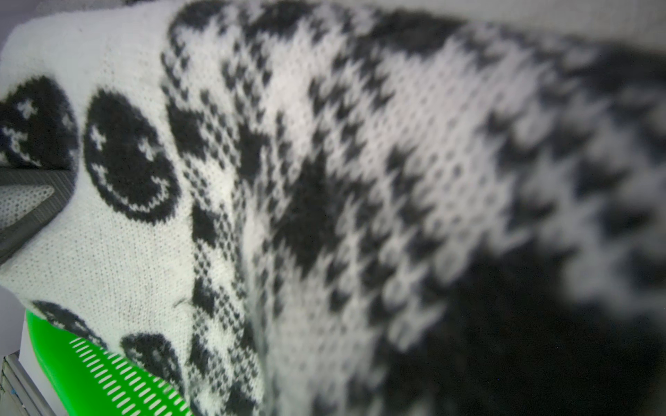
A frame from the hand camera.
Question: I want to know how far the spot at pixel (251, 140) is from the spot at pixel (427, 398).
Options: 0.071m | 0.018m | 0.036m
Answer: 0.071m

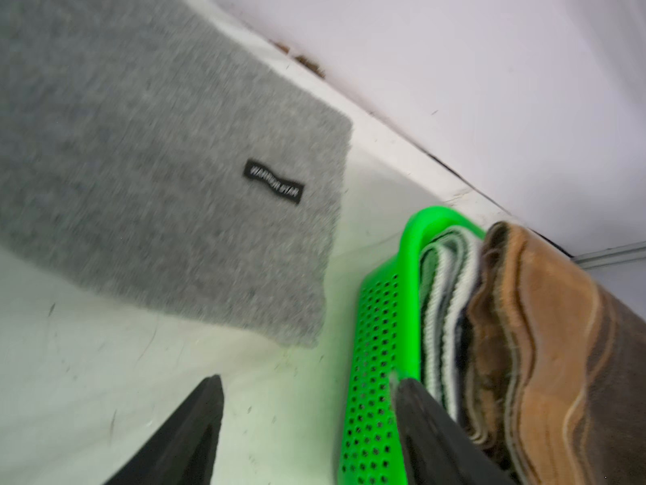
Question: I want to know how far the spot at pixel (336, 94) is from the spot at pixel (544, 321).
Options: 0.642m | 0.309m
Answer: 0.309m

